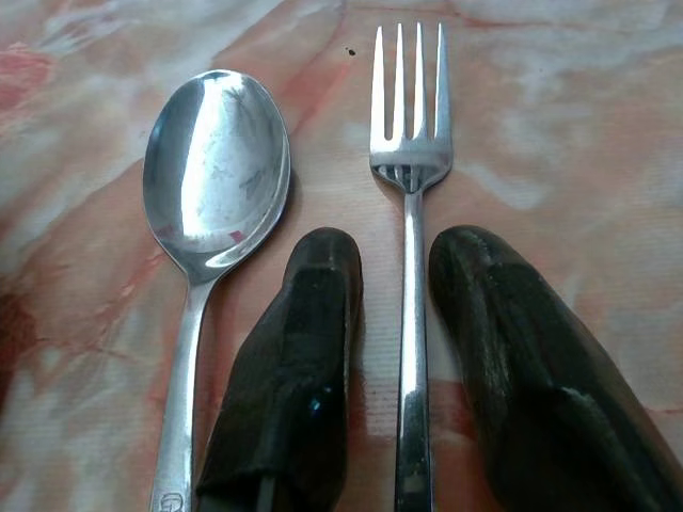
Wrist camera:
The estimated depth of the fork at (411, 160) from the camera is 11 centimeters.
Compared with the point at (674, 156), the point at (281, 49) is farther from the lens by 4 centimeters.
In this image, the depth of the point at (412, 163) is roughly 11 centimeters.
